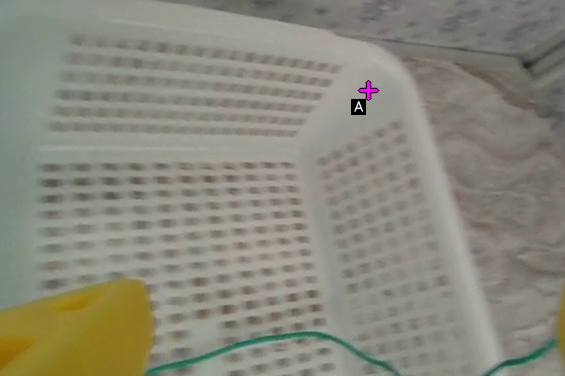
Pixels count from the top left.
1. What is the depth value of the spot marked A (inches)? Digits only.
14.3
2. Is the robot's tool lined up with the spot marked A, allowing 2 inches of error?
No
